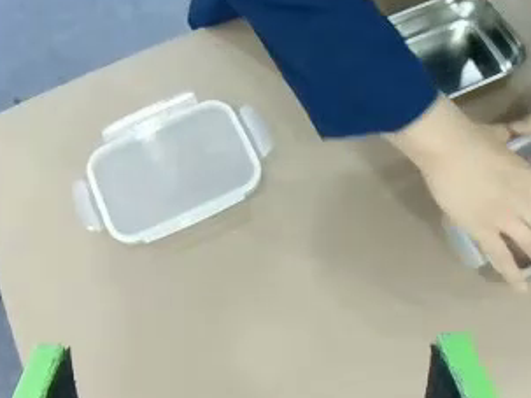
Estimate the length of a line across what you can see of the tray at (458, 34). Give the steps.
Physical size ≈ 12.1 cm
Edge pixels: (434, 1), (491, 81)
Size in the image = sqrt((491 - 434)^2 + (81 - 1)^2) = 98 px
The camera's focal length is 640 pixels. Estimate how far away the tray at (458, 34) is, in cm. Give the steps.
Distance = focal length * physical size / size in the image = 640 * 12.1 / 98 = 79.0 cm
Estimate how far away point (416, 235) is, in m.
0.68
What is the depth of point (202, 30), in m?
0.80
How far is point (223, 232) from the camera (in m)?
0.69
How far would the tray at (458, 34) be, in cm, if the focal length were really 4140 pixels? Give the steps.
Distance = focal length * physical size / size in the image = 4140 * 12.1 / 98 = 511.2 cm
